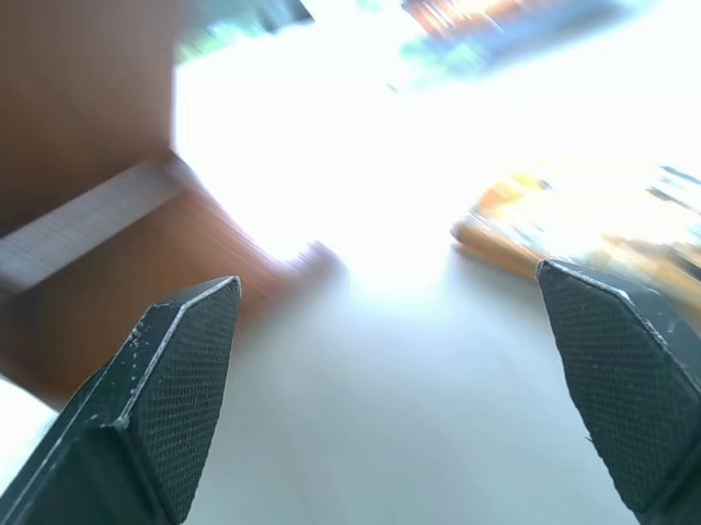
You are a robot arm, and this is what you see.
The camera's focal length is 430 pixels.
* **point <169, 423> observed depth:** 2.6 inches
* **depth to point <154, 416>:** 2.4 inches
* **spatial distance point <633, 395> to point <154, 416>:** 2.9 inches
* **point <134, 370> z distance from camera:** 2.4 inches
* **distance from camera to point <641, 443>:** 2.6 inches
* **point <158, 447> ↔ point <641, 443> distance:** 2.9 inches
